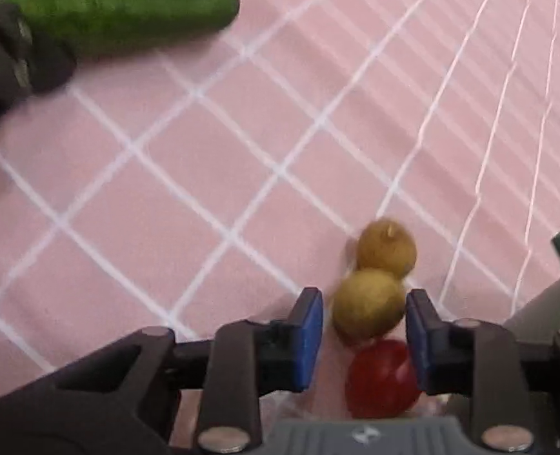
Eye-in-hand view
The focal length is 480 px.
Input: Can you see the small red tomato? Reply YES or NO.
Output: YES
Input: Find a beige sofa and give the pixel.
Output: I can't spot any beige sofa.
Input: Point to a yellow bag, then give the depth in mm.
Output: I can't spot any yellow bag.
